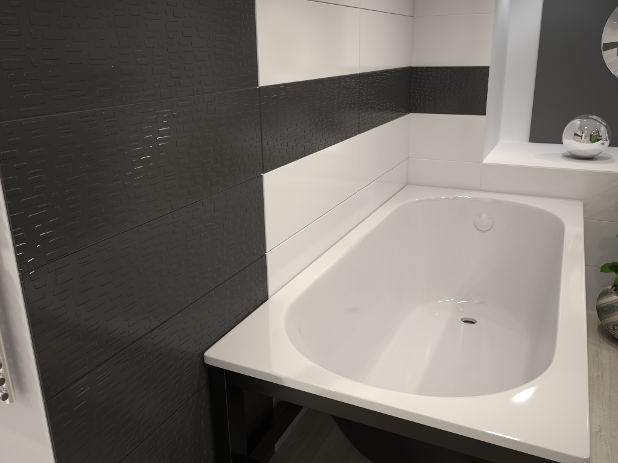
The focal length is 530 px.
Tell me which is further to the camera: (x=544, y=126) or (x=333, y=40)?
(x=544, y=126)

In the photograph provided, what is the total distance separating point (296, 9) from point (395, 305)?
1707mm

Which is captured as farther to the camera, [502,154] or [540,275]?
[502,154]

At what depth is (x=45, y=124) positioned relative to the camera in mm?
1010

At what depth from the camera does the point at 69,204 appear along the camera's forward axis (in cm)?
108

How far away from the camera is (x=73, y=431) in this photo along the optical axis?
116 cm

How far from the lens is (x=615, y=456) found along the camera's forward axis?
2056mm

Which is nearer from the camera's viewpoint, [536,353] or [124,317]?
[124,317]

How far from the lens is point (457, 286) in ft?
10.6

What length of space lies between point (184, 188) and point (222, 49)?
1.34 ft

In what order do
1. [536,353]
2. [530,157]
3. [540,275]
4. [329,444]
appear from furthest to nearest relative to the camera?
[530,157] > [540,275] > [536,353] > [329,444]

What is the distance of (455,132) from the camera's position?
3.21 metres

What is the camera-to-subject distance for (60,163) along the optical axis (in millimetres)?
1049

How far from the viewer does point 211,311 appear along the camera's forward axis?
1.58m

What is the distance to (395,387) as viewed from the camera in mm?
2415

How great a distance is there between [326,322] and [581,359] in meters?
0.94

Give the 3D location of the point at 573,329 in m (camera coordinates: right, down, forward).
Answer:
(0.81, 0.36, 1.65)

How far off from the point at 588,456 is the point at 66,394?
112 cm

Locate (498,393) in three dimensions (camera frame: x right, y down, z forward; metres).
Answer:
(0.48, 0.46, 1.35)

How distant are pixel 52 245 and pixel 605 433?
7.24 feet

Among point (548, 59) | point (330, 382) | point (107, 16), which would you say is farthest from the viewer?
point (548, 59)

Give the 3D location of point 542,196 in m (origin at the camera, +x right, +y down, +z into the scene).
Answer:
(1.35, -0.10, 3.10)

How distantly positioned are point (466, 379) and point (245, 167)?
1530 millimetres
